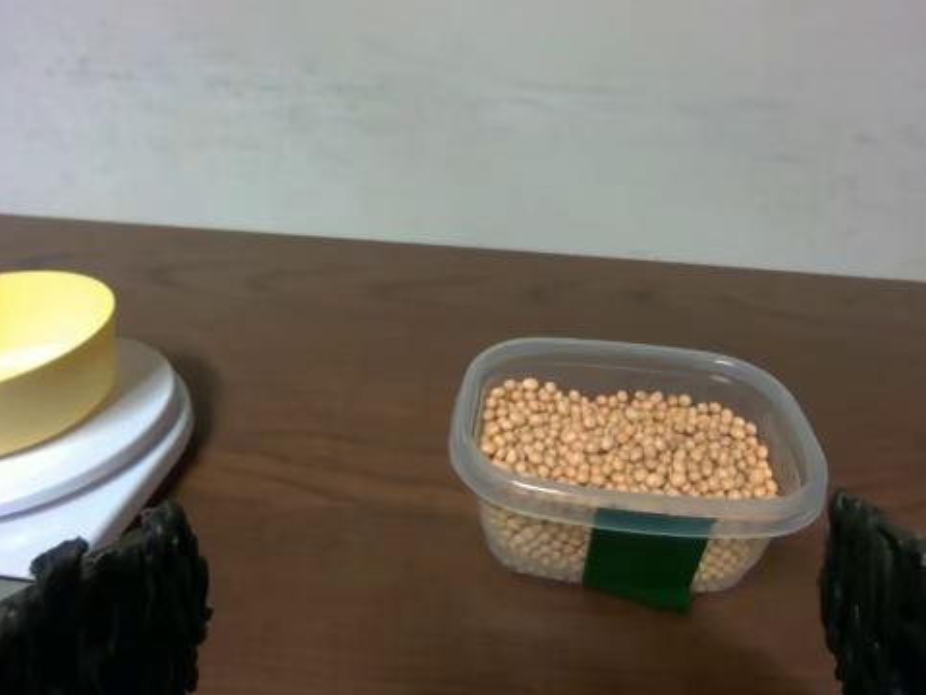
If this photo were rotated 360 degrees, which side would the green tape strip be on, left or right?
Right
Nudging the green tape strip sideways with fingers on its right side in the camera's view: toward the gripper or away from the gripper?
Toward the gripper
